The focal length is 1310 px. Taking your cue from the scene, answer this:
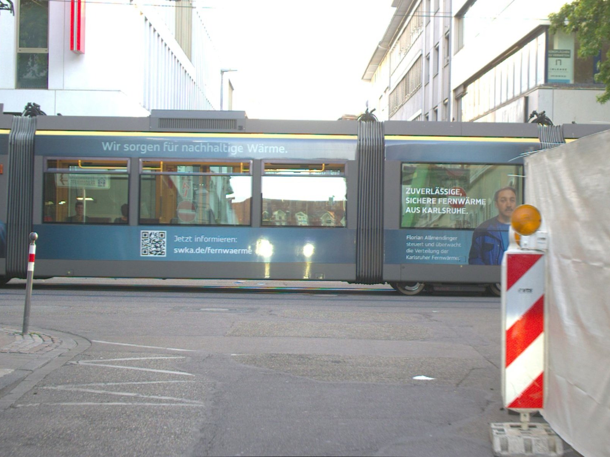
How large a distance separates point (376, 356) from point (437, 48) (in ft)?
177

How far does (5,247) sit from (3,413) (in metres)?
14.6

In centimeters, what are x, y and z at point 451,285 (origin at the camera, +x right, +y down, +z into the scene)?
(274, 106, 2447)

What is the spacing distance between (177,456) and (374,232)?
16.4 m

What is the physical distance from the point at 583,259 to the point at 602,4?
2320 cm

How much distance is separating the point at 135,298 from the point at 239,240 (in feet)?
7.39

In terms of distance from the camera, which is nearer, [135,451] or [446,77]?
[135,451]

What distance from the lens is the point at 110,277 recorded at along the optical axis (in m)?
24.5

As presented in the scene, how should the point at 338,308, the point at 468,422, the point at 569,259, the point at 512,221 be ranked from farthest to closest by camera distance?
the point at 512,221 → the point at 338,308 → the point at 468,422 → the point at 569,259

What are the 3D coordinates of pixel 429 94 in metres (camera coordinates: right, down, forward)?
(6.87, -7.39, 72.39)

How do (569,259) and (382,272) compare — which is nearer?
(569,259)

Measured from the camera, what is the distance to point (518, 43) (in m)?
40.7

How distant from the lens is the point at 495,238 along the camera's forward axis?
2446 cm

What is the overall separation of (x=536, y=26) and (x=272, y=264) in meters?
16.4

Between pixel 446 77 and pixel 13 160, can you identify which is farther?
pixel 446 77

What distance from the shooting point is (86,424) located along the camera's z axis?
9.56 meters

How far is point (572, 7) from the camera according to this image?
1392 inches

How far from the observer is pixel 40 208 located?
24525 millimetres

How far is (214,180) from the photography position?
80.2 ft

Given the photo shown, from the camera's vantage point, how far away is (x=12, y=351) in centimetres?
1390

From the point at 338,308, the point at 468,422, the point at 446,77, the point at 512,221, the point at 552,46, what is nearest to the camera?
the point at 468,422

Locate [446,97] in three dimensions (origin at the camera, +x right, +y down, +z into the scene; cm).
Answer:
(682, -625, 6291)

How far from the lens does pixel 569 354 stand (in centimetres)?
823
